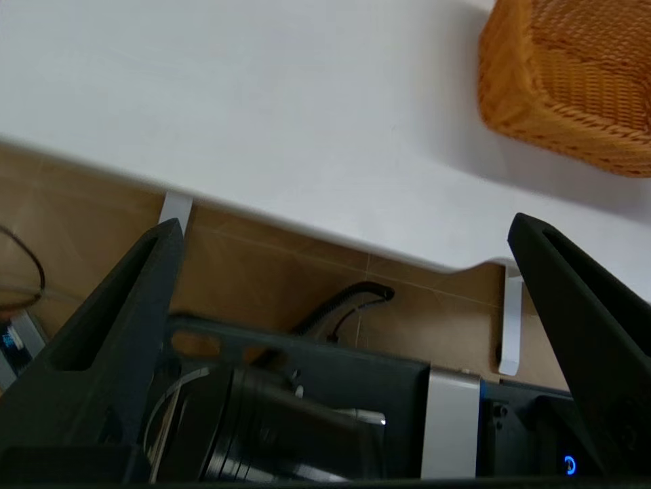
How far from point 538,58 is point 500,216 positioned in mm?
190

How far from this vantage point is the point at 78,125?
11.90 inches

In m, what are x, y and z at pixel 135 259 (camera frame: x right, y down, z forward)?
(-0.043, 0.003, 0.098)

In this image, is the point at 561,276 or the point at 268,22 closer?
the point at 561,276

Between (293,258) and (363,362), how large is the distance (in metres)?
0.762

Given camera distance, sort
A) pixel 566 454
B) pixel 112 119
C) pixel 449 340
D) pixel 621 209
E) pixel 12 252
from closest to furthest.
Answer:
pixel 112 119 → pixel 566 454 → pixel 621 209 → pixel 12 252 → pixel 449 340

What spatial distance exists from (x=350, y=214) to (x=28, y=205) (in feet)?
2.844

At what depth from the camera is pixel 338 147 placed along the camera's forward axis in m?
0.371

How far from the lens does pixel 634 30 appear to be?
467 mm

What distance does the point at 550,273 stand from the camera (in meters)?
0.102

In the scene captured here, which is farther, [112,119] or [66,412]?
[112,119]

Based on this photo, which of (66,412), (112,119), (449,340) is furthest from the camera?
(449,340)

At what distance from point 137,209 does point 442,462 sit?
875mm

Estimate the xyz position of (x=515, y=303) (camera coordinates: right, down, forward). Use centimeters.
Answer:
(55.2, 17.1, 127.6)

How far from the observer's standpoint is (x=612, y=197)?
477 mm

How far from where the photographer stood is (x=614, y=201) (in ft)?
1.568

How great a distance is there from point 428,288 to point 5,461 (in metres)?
1.206

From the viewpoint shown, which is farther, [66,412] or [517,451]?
[517,451]

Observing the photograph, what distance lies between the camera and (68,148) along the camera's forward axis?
11.68 inches

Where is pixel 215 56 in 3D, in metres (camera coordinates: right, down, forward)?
(-0.088, -0.151, 0.352)

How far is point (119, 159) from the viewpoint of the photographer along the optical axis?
307mm

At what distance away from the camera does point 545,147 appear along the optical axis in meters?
0.446

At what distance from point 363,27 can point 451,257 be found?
0.229m
